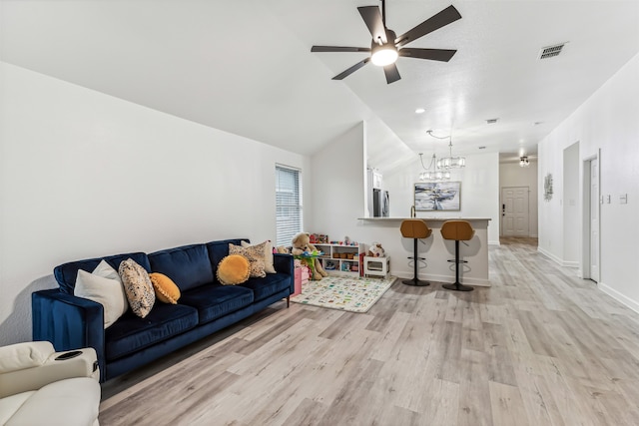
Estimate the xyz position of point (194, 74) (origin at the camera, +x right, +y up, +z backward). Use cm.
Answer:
(-129, 143, -298)

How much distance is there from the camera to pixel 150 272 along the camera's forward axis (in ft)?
9.14

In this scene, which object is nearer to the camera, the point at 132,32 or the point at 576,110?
the point at 132,32

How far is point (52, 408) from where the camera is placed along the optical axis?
121 cm

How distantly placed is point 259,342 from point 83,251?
5.89ft

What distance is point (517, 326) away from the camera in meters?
3.07

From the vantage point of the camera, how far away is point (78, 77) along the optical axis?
251cm

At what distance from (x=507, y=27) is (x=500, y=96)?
1960 millimetres

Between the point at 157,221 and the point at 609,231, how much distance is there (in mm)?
5813

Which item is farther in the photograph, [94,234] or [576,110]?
[576,110]

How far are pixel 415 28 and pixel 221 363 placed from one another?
300 centimetres

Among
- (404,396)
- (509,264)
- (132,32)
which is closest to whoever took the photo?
(404,396)

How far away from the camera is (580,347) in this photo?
8.46 feet

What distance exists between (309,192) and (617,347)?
470 cm

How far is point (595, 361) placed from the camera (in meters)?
2.35

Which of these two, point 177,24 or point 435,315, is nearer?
point 177,24

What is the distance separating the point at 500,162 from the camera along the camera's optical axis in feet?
35.1

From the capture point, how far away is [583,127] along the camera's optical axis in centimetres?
484

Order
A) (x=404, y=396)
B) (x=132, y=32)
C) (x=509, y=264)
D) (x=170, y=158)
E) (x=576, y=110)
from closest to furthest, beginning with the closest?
(x=404, y=396) → (x=132, y=32) → (x=170, y=158) → (x=576, y=110) → (x=509, y=264)

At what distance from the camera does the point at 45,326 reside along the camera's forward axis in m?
2.02

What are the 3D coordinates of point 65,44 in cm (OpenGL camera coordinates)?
(-196, 130, -222)

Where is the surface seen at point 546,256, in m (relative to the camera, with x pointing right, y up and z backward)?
(5.41, -1.05, -6.88)

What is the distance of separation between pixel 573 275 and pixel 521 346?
11.9 feet
